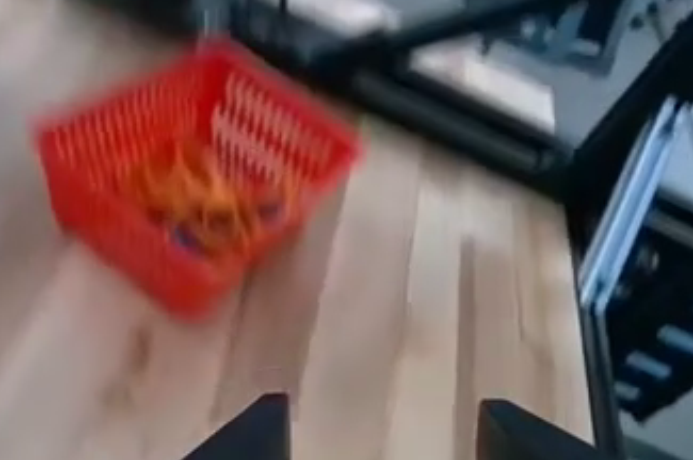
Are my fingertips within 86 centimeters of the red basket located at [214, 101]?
Yes
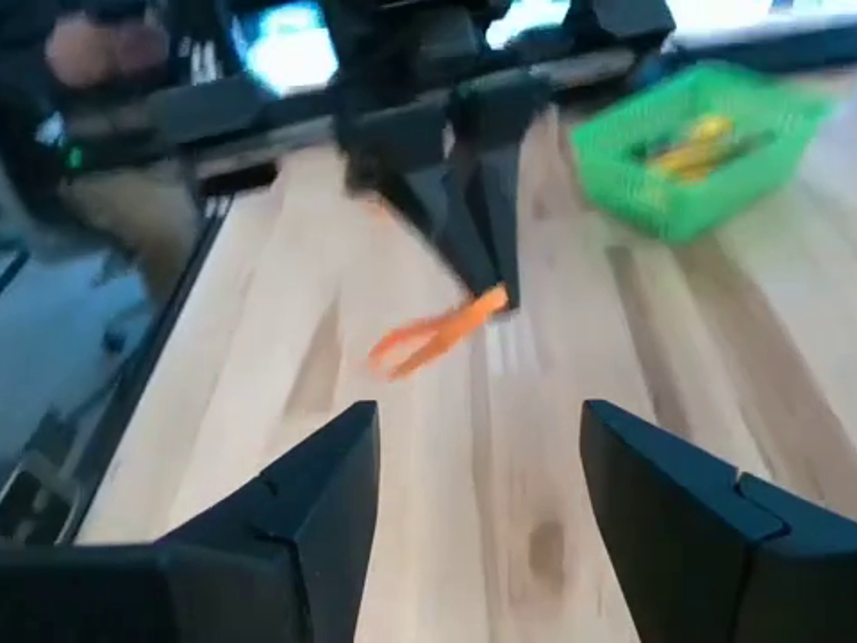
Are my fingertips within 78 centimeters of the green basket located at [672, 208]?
Yes
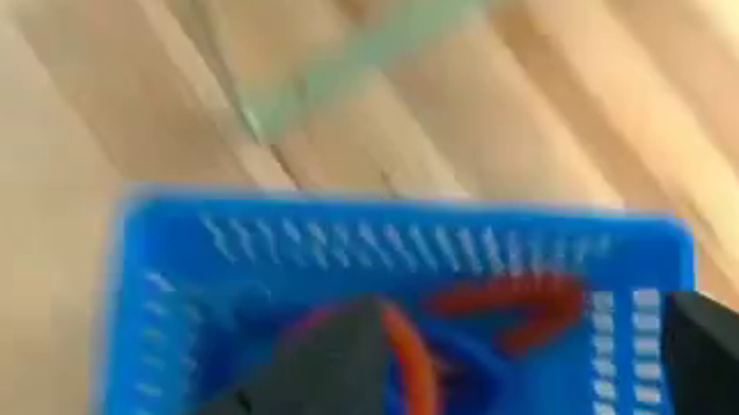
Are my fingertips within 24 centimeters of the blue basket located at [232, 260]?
Yes
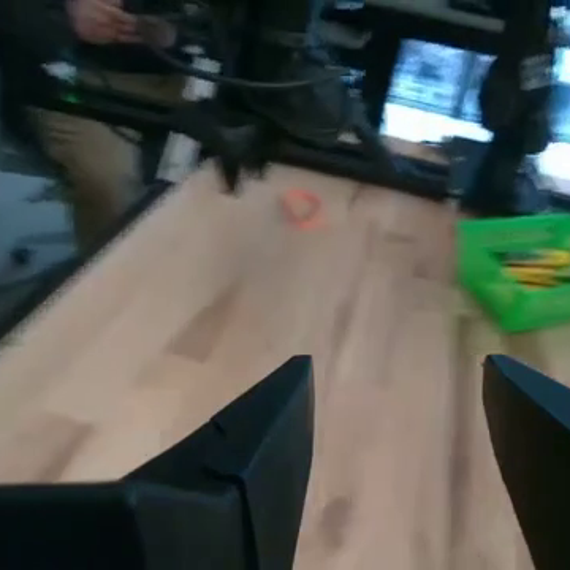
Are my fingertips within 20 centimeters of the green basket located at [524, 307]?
No
